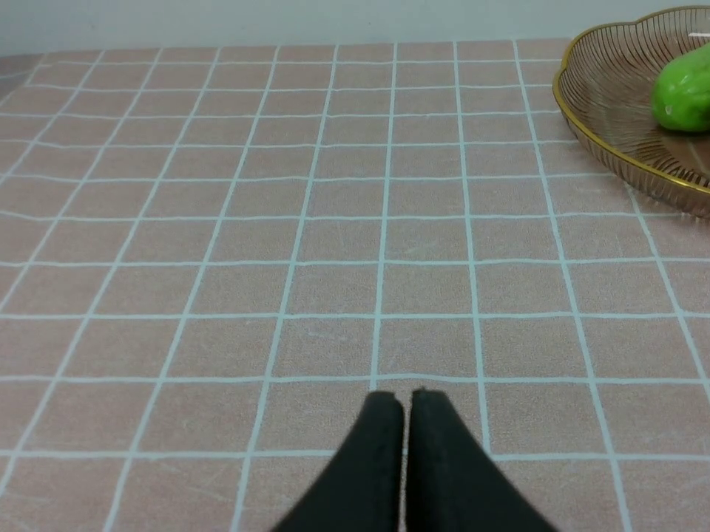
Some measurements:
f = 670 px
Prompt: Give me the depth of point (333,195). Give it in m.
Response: 0.379 m

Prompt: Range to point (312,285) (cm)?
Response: 32.4 cm

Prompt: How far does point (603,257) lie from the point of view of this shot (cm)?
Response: 32.3 cm

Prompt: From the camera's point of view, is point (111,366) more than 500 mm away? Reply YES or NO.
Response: NO

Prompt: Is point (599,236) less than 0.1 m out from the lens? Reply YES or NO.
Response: NO

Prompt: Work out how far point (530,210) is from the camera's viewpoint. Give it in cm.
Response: 35.6 cm

